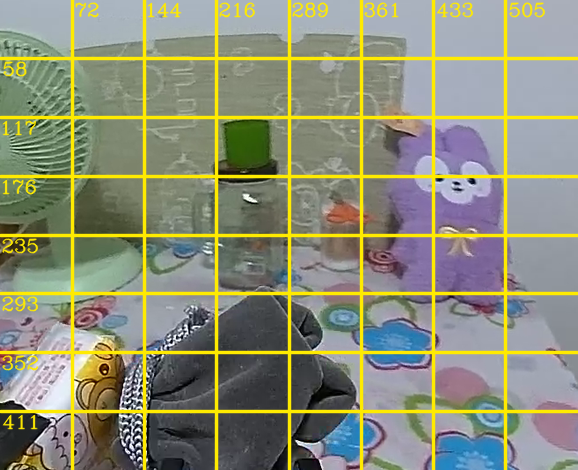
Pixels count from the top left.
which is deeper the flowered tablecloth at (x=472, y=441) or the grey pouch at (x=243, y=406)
Measured from the camera, the farther of the flowered tablecloth at (x=472, y=441) and the grey pouch at (x=243, y=406) is the flowered tablecloth.
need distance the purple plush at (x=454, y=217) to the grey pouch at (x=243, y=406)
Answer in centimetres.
The actual distance between the purple plush at (x=454, y=217) and the grey pouch at (x=243, y=406) is close to 52.0 centimeters.
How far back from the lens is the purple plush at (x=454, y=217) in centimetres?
The distance between the lens and the purple plush at (x=454, y=217) is 58.8 centimeters.
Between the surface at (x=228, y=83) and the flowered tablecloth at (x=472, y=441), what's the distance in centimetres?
Going straight from the surface at (x=228, y=83) to the flowered tablecloth at (x=472, y=441) covers 51.2 centimeters.
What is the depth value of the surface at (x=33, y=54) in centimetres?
The camera sees the surface at (x=33, y=54) at a depth of 46.7 centimeters.
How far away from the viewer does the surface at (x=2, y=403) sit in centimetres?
The surface at (x=2, y=403) sits 11.5 centimeters from the camera.
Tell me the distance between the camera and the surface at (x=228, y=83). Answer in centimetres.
The depth of the surface at (x=228, y=83) is 68.2 centimeters.
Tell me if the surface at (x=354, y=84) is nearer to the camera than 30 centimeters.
no
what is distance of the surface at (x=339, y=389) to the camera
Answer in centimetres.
In this image, the depth of the surface at (x=339, y=389) is roughly 12.0 centimeters.
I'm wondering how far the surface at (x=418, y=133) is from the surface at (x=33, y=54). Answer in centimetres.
distance from the surface at (x=33, y=54) to the surface at (x=418, y=133) is roughly 44.4 centimeters
